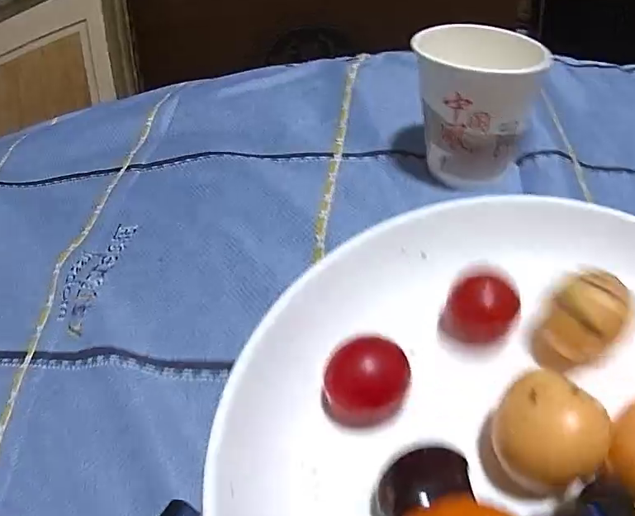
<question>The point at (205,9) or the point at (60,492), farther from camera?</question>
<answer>point at (205,9)</answer>
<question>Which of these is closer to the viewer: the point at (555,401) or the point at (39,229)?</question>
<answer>point at (555,401)</answer>
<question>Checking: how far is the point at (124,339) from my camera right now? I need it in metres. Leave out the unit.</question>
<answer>0.236</answer>
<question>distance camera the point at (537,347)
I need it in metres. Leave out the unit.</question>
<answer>0.196</answer>
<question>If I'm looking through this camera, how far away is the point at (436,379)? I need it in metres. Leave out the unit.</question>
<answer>0.194</answer>
